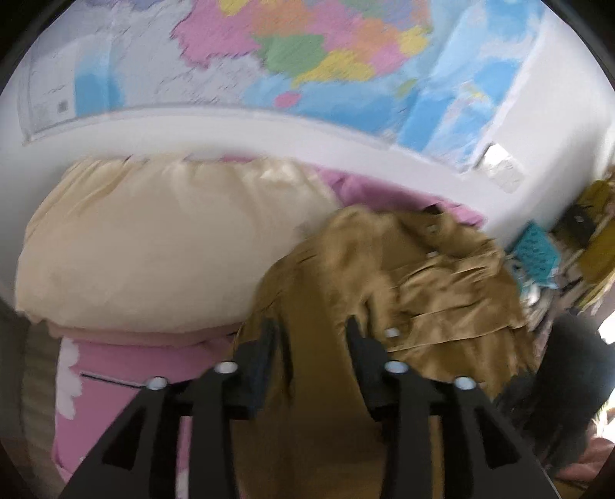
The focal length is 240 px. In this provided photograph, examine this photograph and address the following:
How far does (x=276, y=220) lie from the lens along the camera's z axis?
255 mm

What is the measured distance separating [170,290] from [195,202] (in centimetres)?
10.3

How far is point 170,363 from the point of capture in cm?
23.6

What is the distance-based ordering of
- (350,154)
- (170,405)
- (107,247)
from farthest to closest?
(350,154) > (107,247) > (170,405)

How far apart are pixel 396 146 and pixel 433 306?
311 mm

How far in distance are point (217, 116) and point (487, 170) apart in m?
0.647

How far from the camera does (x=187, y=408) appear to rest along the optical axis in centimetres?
6.3

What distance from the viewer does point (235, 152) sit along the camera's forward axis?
1.213 ft

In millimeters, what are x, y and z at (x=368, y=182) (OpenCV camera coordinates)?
(124, -172, 457)

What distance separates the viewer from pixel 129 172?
25.4 cm

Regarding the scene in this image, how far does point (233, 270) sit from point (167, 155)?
0.283 meters

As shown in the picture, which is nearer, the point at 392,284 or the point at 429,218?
the point at 392,284

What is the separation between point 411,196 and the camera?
0.499 m

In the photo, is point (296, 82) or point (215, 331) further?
point (296, 82)

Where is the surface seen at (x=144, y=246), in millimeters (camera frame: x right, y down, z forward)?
(-167, -20, 201)

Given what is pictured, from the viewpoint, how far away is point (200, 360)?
25.1 cm

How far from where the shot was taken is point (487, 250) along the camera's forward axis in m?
0.433

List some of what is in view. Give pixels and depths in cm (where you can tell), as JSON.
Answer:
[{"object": "teal basket", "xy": [534, 250]}, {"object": "large cream pillow", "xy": [162, 246], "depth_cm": 20.8}, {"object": "brown button-up jacket", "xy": [423, 276], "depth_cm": 33.5}, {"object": "pink bedsheet", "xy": [115, 369], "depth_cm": 20.1}, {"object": "map", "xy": [308, 61], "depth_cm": 25.8}]
